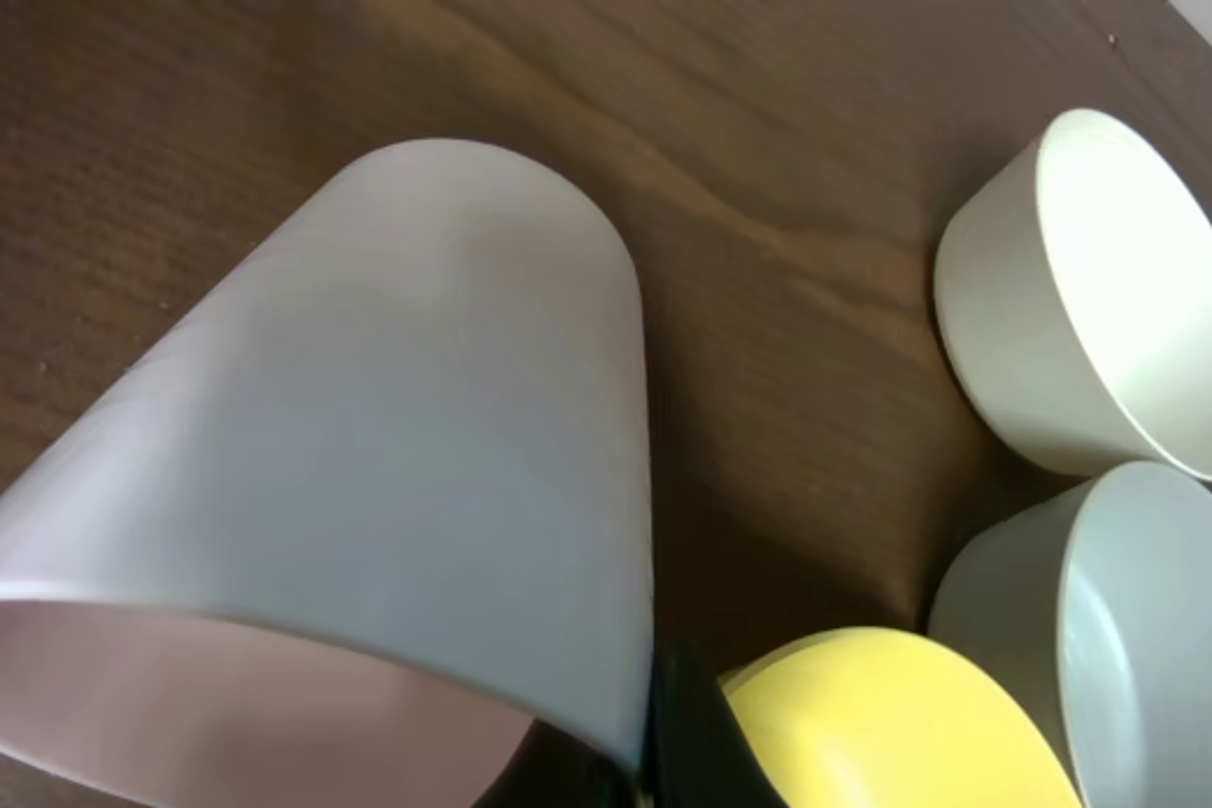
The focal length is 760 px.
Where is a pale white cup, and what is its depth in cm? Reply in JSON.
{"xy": [1138, 310], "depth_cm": 27.1}
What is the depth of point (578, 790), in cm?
6.0
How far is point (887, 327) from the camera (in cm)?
22.7
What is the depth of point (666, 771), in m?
0.062
